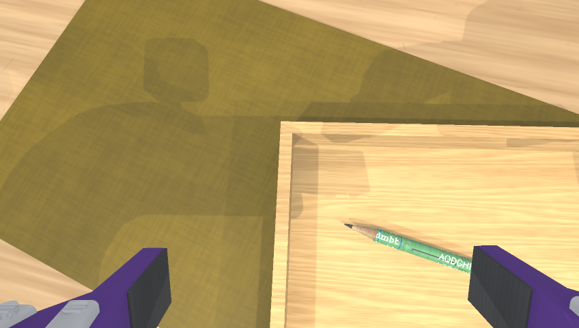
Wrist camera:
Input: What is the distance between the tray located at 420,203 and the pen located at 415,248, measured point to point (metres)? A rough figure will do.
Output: My estimate is 0.03 meters.
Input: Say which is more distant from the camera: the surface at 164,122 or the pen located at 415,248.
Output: The surface at 164,122, I'd say.
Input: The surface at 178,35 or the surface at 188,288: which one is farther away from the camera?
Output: The surface at 178,35 is deeper.
